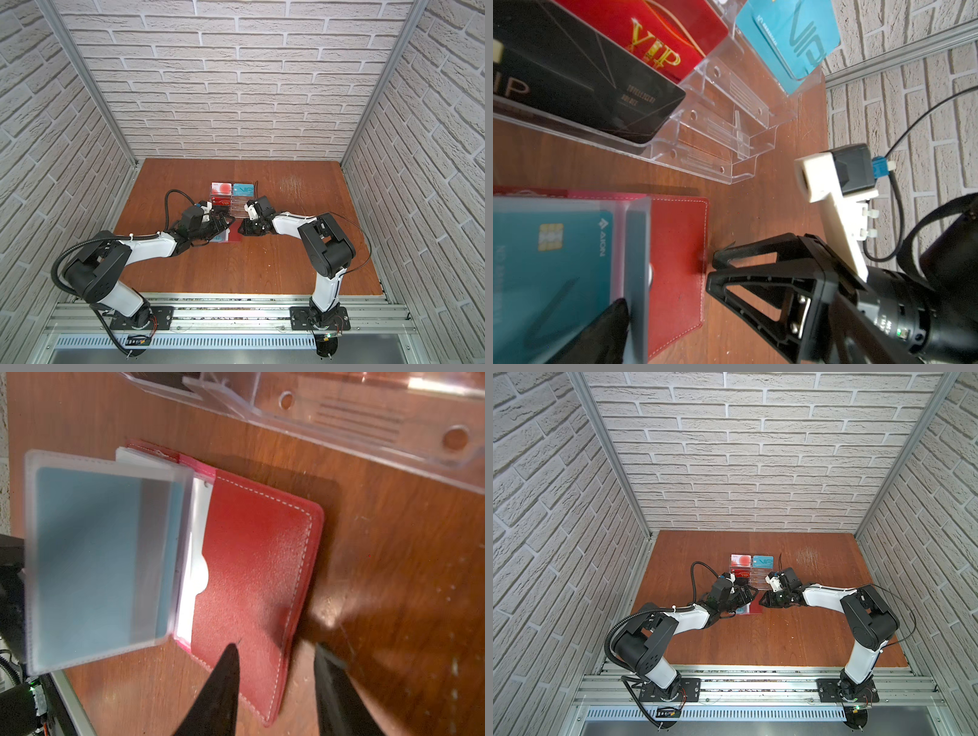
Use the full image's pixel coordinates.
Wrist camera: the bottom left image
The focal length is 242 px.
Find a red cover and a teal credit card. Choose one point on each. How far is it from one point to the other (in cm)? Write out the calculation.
Red cover: at (255, 562), depth: about 10.6 cm
Teal credit card: at (95, 552), depth: about 10.6 cm
Gap across the image: about 7.0 cm
Depth gap = 10.6 - 10.6 = 0.0 cm
Straight-line distance = sqrt(gap across the image^2 + depth gap^2) = sqrt(7.0^2 + 0.0^2) = 7.0 cm
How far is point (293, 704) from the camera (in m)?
0.110
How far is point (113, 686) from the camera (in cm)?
22.5
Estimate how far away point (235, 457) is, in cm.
12.1
